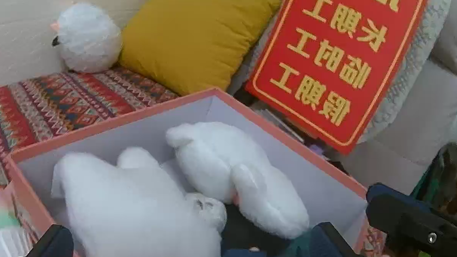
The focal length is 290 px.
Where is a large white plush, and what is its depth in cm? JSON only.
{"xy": [220, 159], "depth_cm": 33.2}
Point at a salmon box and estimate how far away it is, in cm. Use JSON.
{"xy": [332, 197], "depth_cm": 35.9}
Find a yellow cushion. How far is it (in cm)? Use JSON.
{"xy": [192, 33], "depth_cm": 65.1}
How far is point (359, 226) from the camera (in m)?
0.299
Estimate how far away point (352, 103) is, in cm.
54.0
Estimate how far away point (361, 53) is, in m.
0.505
